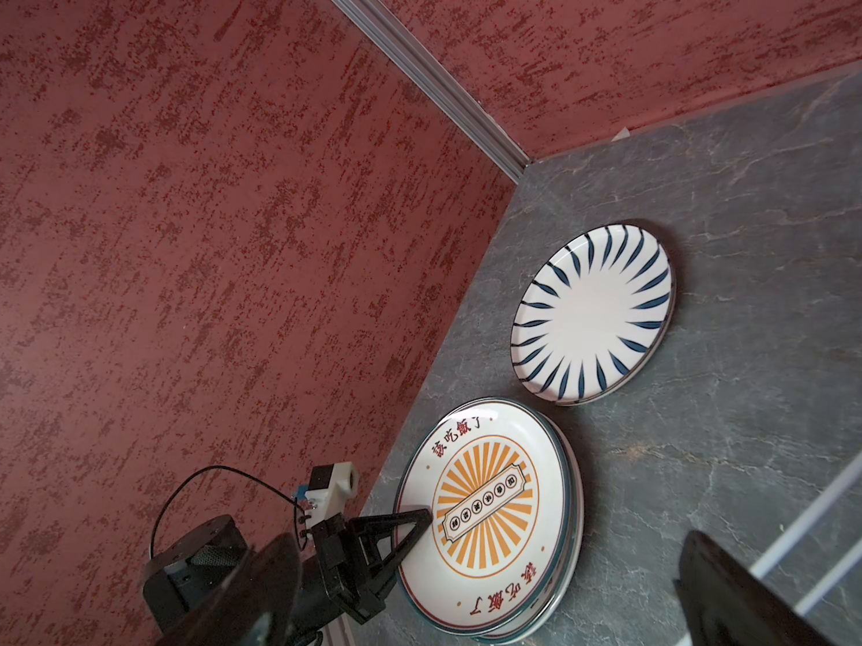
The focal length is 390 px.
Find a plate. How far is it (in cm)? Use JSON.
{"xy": [591, 320], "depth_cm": 41.9}
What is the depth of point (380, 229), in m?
0.63
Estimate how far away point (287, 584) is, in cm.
9.2
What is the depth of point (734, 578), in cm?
7.3
